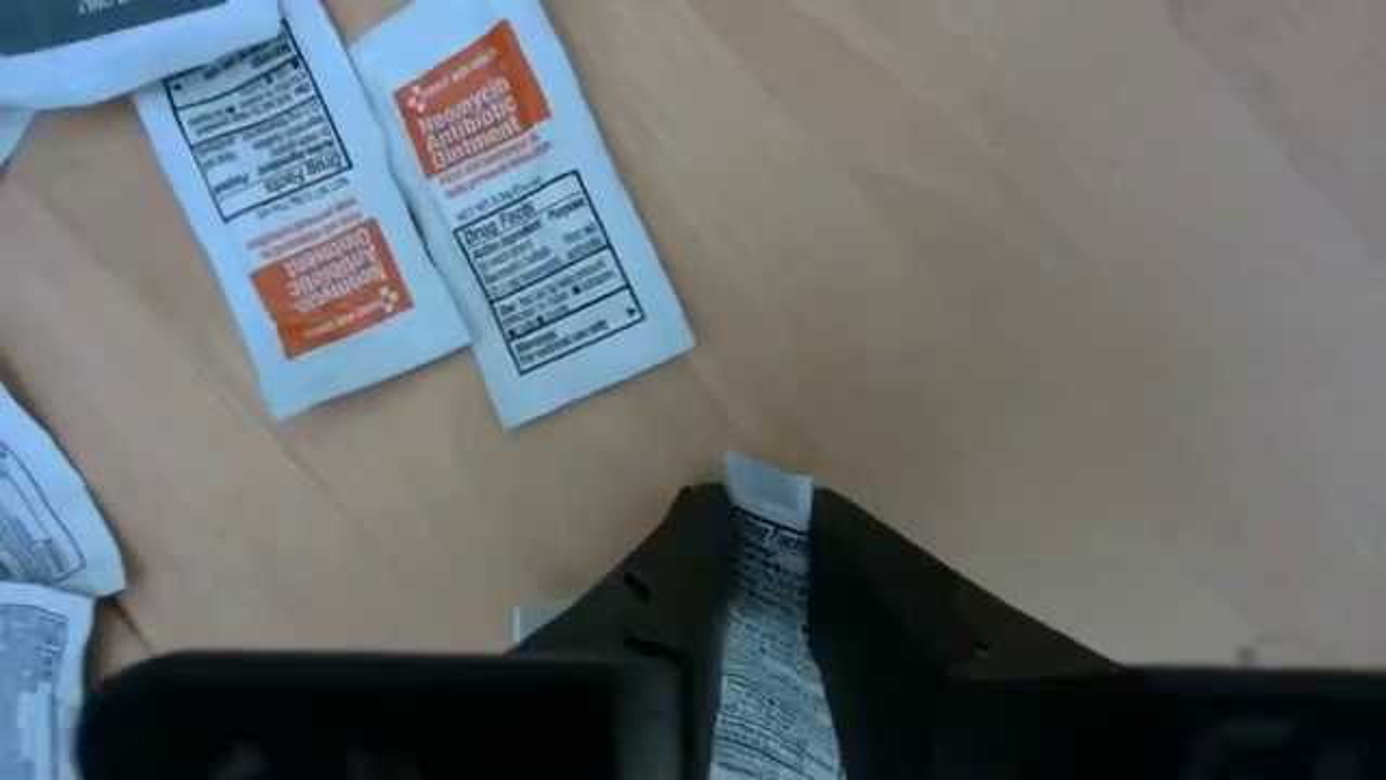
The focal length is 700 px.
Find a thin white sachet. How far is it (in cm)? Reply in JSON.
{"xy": [542, 248], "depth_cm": 9.9}
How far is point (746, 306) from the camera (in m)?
0.098
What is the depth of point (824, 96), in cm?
9.3
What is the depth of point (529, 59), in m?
0.097
